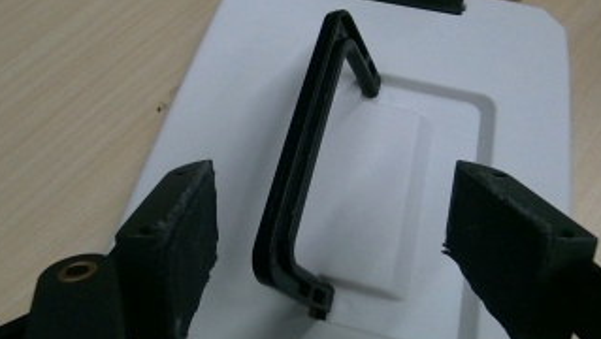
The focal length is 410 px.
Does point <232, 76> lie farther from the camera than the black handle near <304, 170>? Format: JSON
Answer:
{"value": true}
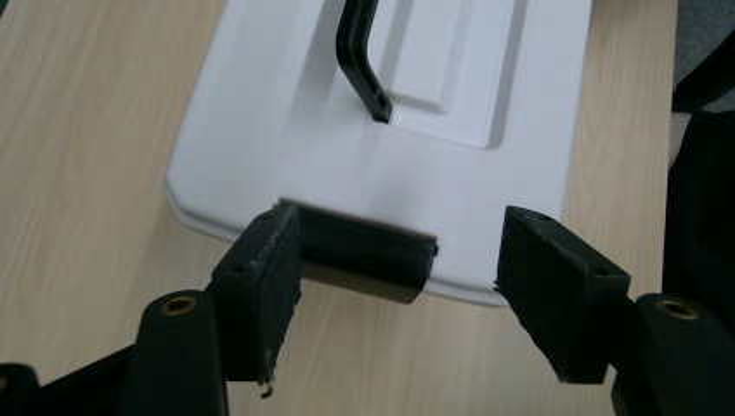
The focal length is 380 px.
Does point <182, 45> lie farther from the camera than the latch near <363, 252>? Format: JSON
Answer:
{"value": true}
